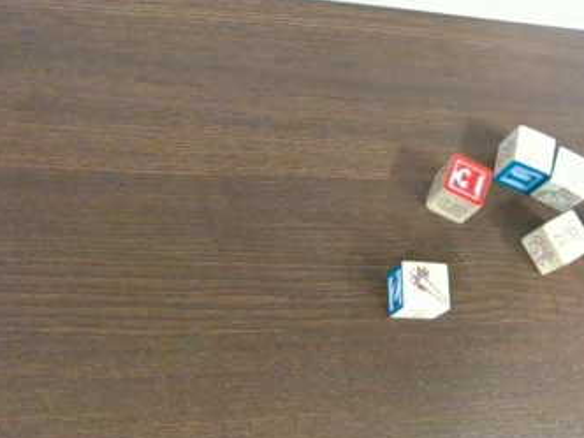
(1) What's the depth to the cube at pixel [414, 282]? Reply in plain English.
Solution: Looking through the camera, the cube at pixel [414, 282] is about 35.5 cm away.
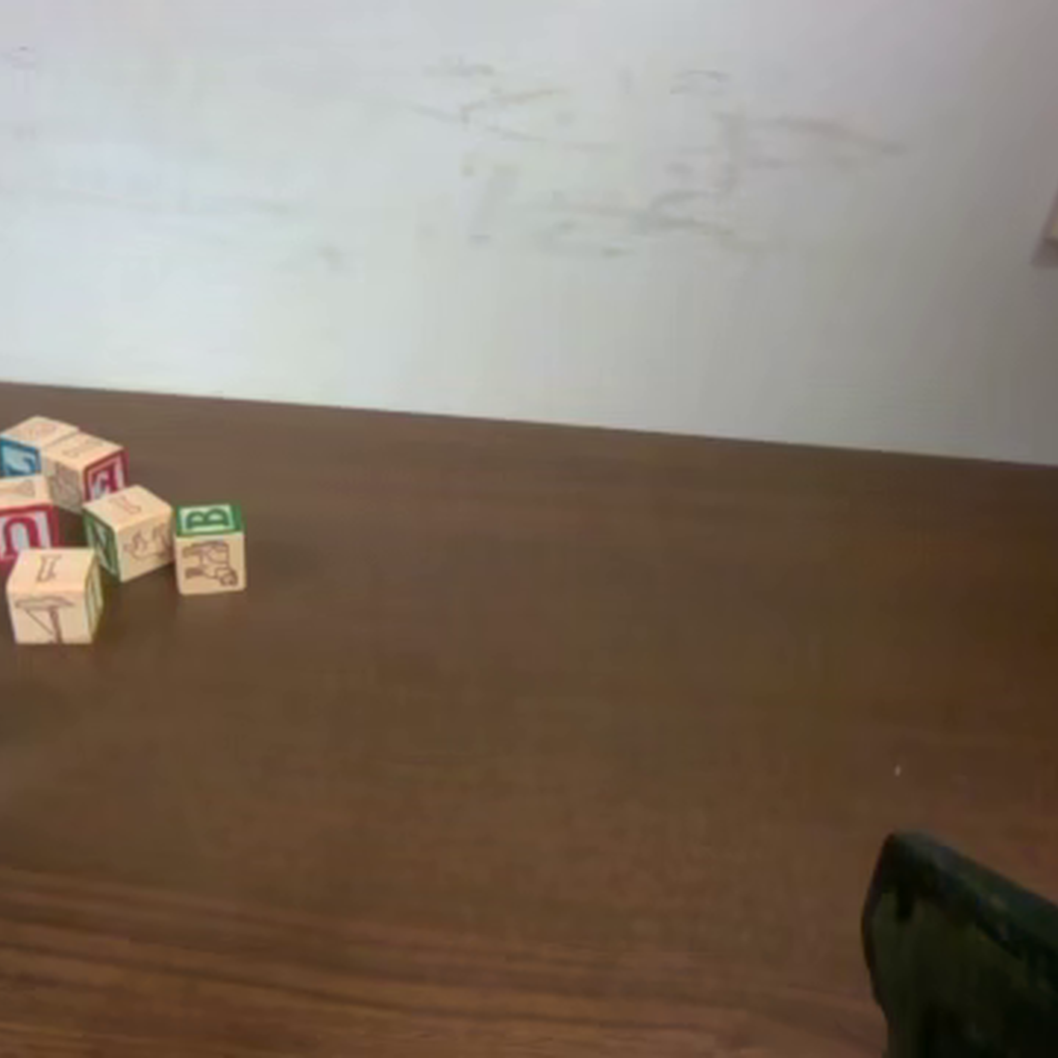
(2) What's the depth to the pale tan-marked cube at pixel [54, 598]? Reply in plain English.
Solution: Looking through the camera, the pale tan-marked cube at pixel [54, 598] is about 38.1 cm away.
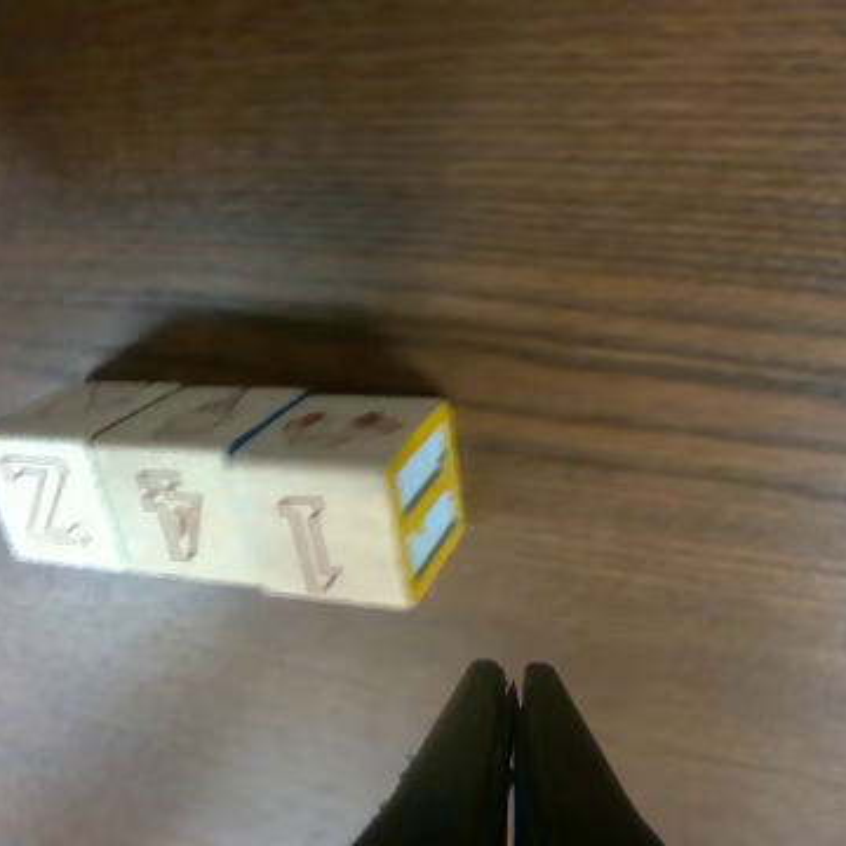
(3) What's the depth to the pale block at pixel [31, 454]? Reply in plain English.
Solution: Looking through the camera, the pale block at pixel [31, 454] is about 14.5 cm away.
